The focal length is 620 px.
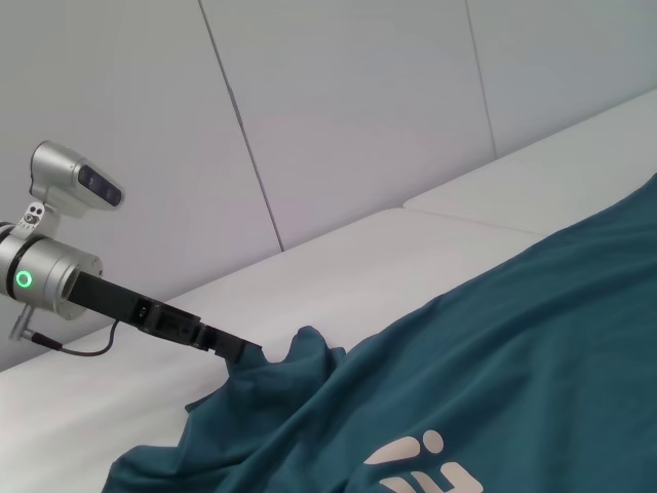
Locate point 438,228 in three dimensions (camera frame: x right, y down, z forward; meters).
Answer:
(0.128, -0.026, 0.763)

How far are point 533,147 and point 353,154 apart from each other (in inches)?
11.96

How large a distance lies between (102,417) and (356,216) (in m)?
0.478

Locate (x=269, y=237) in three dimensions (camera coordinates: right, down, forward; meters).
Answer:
(-0.091, -0.017, 0.873)

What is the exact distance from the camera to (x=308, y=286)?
0.713 m

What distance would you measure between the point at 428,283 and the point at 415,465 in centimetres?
27.2

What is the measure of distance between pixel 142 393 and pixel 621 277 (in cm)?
42.9

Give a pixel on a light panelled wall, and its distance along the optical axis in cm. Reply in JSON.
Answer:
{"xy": [338, 114], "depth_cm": 87.8}

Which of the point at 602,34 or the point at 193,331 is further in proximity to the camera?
the point at 602,34

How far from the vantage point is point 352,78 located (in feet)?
2.876

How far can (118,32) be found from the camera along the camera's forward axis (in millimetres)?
739

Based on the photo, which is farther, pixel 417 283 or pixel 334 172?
pixel 334 172

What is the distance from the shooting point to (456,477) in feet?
1.134

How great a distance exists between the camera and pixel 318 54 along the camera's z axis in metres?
0.848

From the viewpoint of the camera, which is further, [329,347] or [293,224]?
[293,224]

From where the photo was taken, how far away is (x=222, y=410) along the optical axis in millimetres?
455

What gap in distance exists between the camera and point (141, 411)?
54.4 cm

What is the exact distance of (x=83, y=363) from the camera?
2.276 feet
